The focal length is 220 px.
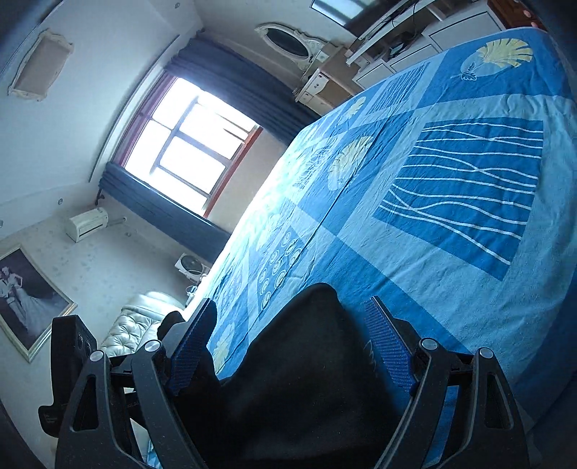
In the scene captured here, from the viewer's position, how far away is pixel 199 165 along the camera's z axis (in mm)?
2946

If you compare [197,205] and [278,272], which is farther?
[197,205]

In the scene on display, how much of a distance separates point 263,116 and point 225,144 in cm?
71.4

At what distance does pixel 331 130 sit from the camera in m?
0.64

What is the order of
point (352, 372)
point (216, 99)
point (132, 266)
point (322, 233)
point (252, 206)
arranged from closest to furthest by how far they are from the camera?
point (352, 372), point (322, 233), point (252, 206), point (132, 266), point (216, 99)

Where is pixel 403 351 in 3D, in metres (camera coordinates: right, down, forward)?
(0.043, 0.042, 0.069)

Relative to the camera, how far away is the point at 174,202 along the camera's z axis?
9.149 feet

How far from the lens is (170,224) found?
9.209 feet

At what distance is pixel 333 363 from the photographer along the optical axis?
0.429 ft

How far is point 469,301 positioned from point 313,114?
3254 mm

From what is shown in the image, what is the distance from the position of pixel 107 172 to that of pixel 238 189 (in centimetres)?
217.6

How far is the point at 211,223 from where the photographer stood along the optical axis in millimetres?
3052

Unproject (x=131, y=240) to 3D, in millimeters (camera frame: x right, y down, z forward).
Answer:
(-2296, -17, 2561)

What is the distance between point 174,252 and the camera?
9.755 feet

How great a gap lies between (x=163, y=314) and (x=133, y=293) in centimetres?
63.8

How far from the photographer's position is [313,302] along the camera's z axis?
183mm

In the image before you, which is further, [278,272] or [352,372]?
[278,272]

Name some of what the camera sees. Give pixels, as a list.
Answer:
- red-framed window [188, 144]
